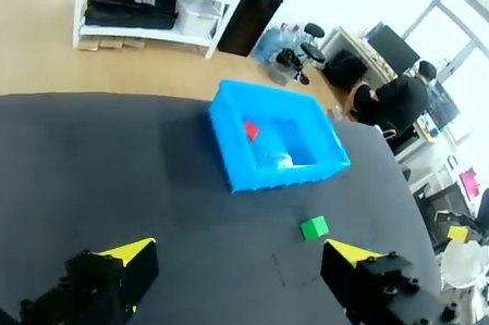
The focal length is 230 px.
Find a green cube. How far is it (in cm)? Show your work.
Location: (314, 227)
Opposite edges: (302, 234), (326, 222)
Size in the image = √((326 − 302)² + (234 − 222)²) = 27 px
Real size ≈ 4.2 cm
Distance = focal length × real size ÷ size in the image = 230 × 4.2 ÷ 27 = 35.8 cm
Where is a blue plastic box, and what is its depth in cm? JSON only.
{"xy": [295, 149], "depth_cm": 44.7}
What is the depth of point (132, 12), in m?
1.246
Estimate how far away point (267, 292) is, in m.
0.266
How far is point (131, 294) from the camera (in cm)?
7.3
